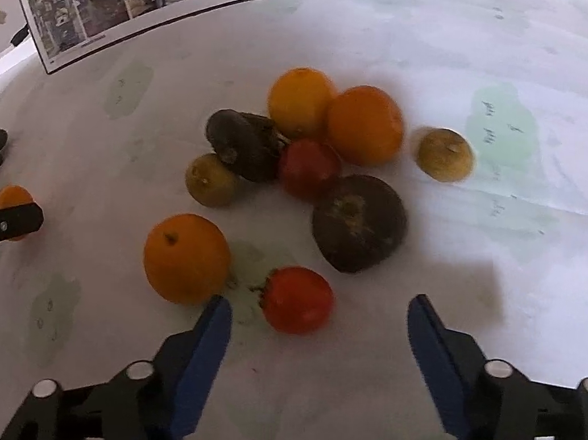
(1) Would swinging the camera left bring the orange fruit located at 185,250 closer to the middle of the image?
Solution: yes
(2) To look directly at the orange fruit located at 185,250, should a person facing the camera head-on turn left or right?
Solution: right
